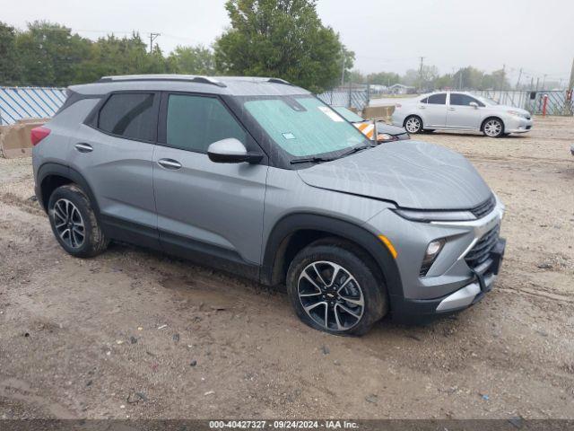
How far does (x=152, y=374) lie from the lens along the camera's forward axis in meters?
3.04

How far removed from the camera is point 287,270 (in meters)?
3.67

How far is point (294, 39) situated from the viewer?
1855 centimetres

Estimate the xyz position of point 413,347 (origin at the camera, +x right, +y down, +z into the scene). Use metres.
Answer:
(0.90, 0.93, 3.33)

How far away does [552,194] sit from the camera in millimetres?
7465

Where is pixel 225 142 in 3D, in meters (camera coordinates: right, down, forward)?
(-0.43, -0.51, 3.29)

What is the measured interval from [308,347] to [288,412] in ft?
2.14

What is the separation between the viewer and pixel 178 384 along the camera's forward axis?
294 cm

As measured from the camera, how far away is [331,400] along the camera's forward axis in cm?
280

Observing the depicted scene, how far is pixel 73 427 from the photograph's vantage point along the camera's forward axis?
2.58 m

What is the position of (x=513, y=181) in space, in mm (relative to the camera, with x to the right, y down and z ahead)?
(4074, -605, 8430)

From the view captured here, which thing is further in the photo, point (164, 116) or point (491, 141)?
point (491, 141)

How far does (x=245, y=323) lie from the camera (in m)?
3.64

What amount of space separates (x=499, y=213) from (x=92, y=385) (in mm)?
3022

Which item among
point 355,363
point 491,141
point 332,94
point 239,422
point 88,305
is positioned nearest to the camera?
point 239,422

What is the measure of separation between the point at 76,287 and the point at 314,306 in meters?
2.27

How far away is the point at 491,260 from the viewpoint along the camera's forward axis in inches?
132

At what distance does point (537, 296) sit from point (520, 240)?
4.88 feet

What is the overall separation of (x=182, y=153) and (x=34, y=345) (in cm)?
179

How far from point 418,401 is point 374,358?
0.47 meters

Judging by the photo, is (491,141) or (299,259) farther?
(491,141)

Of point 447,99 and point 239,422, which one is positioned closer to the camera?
point 239,422

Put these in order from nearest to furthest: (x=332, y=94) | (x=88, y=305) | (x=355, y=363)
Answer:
(x=355, y=363), (x=88, y=305), (x=332, y=94)
